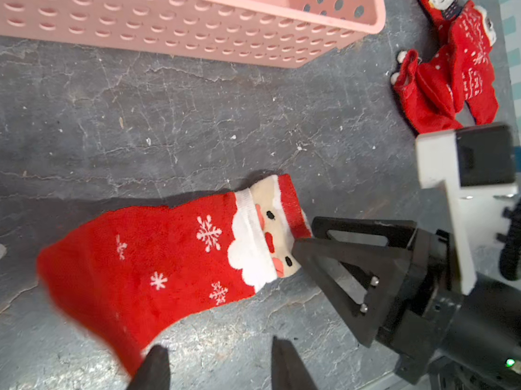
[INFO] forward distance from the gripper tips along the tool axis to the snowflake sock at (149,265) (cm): 9.3
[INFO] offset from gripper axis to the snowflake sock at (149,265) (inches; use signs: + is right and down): -1.7, 1.7
